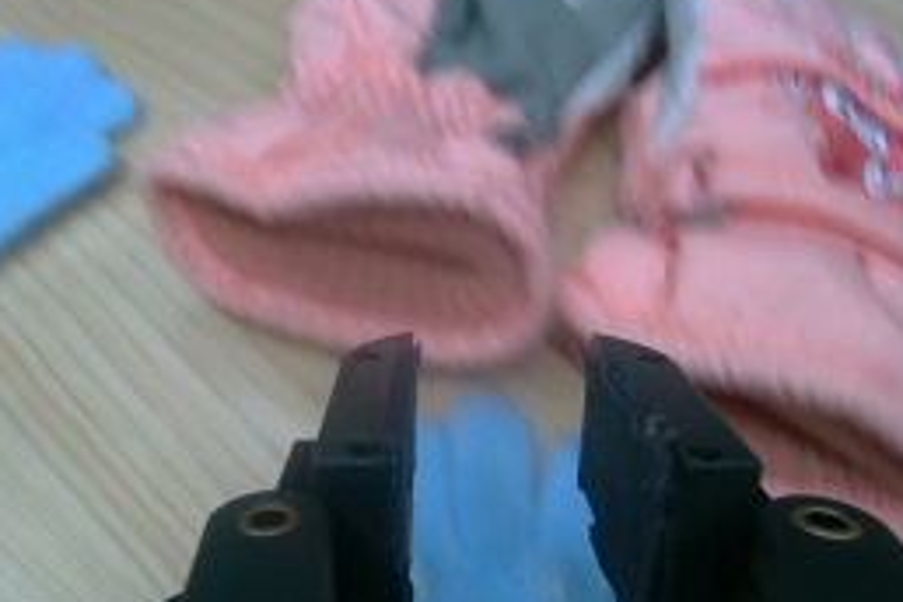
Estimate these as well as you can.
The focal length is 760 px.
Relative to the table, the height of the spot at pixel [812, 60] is 5 cm.
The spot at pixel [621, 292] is 4 cm above the table.
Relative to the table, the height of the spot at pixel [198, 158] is 4 cm.
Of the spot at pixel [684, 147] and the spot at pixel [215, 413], the spot at pixel [215, 413] is lower.
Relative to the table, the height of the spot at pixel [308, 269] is 2 cm.
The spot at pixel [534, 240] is 4 cm above the table.
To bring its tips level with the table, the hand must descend 7 cm.
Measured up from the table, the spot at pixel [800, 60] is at 5 cm.
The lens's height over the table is 16 cm.
